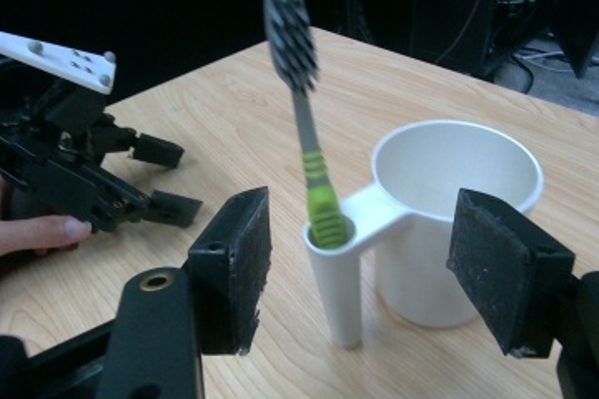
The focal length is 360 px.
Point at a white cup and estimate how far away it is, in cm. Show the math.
Position in the image: (436, 157)
Edges: (333, 335), (508, 137)
Apparent span = √((508 - 333)² + (335 - 137)²) = 264 px
Real span ≈ 13.9 cm
Depth = focal length × real span / apparent span = 360 × 13.9 / 264 = 19.0 cm
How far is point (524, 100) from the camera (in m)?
0.377
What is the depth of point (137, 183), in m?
0.340
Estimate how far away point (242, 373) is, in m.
0.205
